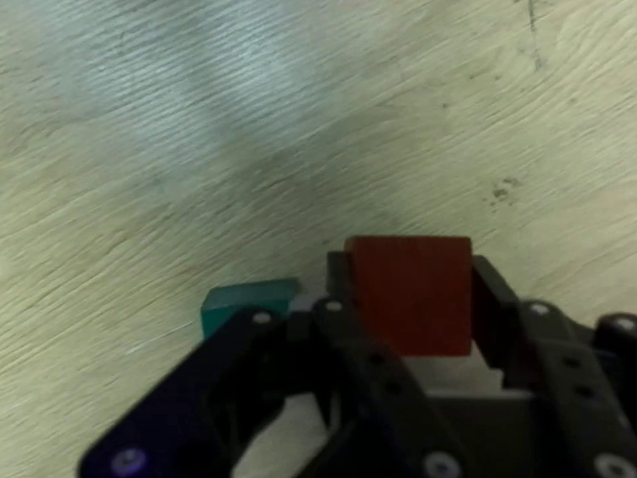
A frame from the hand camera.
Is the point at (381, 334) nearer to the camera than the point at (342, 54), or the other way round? The point at (381, 334)
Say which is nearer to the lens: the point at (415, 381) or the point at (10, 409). The point at (415, 381)
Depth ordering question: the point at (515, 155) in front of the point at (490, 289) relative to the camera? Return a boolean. False
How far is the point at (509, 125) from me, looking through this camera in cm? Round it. 30 cm
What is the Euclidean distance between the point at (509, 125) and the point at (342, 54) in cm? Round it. 11 cm
